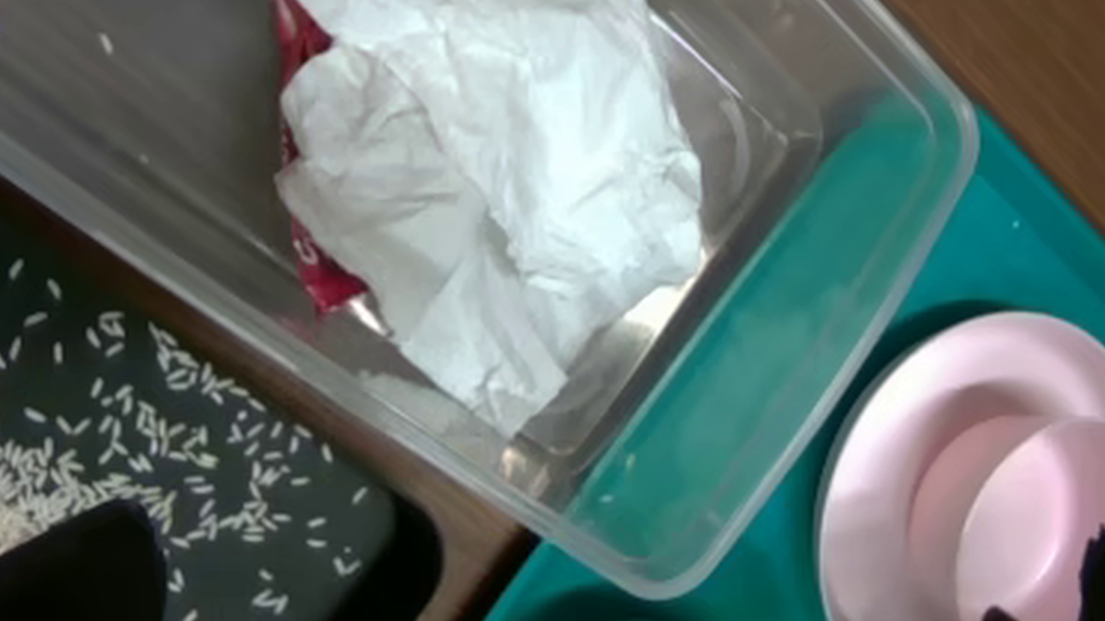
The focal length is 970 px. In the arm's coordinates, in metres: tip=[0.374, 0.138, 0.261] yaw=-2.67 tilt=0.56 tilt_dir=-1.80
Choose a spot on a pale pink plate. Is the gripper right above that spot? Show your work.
Pale pink plate: pixel (1017, 363)
Going straight down, the gripper lands at: (362, 295)
Error right in the image ≈ 0.293 m
Error up in the image ≈ -0.047 m
Image right, in the arm's axes = (cos(yaw), sin(yaw)) = (cos(-2.67), sin(-2.67)) = (-0.891, -0.454)
Image up, in the arm's axes = (-sin(yaw), cos(yaw)) = (0.454, -0.891)
Move = error right · image right + error up · image up = 0.293 · (-0.891, -0.454) + (-0.047) · (0.454, -0.891) = (-0.282, -0.091) m
Target = tip + move = (0.374, 0.138) + (-0.282, -0.091) = (0.092, 0.047) m
Length of the move = √((-0.282)² + (-0.091)²) = 0.296 m
Lined up (within 0.02 m)? 0.296 ≥ 0.02, so no
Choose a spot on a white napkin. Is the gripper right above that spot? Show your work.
White napkin: pixel (494, 185)
Going straight down, the gripper lands at: (362, 295)
Error right in the image ≈ 0.040 m
Error up in the image ≈ 0.035 m
Image right, in the arm's axes = (cos(yaw), sin(yaw)) = (cos(-2.67), sin(-2.67)) = (-0.891, -0.454)
Image up, in the arm's axes = (-sin(yaw), cos(yaw)) = (0.454, -0.891)
Move = error right · image right + error up · image up = 0.040 · (-0.891, -0.454) + 0.035 · (0.454, -0.891) = (-0.020, -0.049) m
Target = tip + move = (0.374, 0.138) + (-0.020, -0.049) = (0.354, 0.089) m
Length of the move = √((-0.020)² + (-0.049)²) = 0.053 m
Lined up (within 0.02 m)? 0.053 ≥ 0.02, so no
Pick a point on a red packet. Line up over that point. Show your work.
Red packet: pixel (304, 37)
Going straight down, the gripper lands at: (362, 295)
Error right in the image ≈ -0.016 m
Error up in the image ≈ 0.079 m
Image right, in the arm's axes = (cos(yaw), sin(yaw)) = (cos(-2.67), sin(-2.67)) = (-0.891, -0.454)
Image up, in the arm's axes = (-sin(yaw), cos(yaw)) = (0.454, -0.891)
Move = error right · image right + error up · image up = -0.016 · (-0.891, -0.454) + 0.079 · (0.454, -0.891) = (0.050, -0.063) m
Target = tip + move = (0.374, 0.138) + (0.050, -0.063) = (0.424, 0.075) m
Length of the move = √(0.050² + (-0.063)²) = 0.080 m
Lined up already (within 0.02 m)? 0.080 ≥ 0.02, so no
